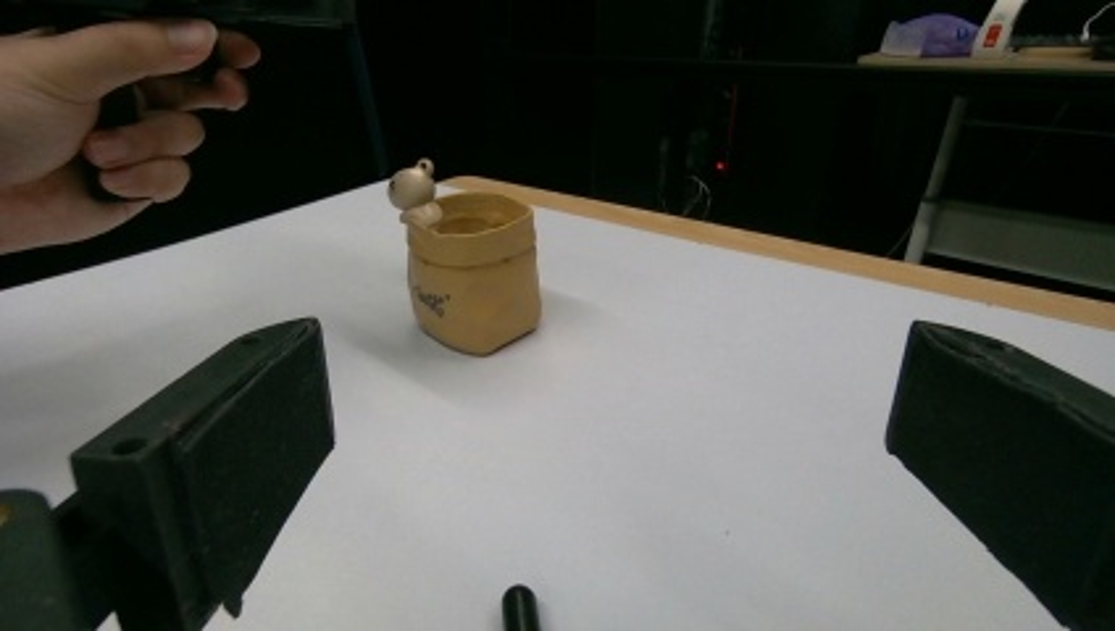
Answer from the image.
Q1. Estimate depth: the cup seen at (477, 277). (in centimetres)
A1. 31.3 centimeters

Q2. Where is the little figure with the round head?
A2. It is perched on the rim of the tan pot on the table.

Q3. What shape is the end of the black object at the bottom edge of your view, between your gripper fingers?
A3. Its end is rounded.

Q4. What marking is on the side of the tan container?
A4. Dark handwriting-style lettering

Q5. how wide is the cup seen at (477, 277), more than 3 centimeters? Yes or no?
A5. yes

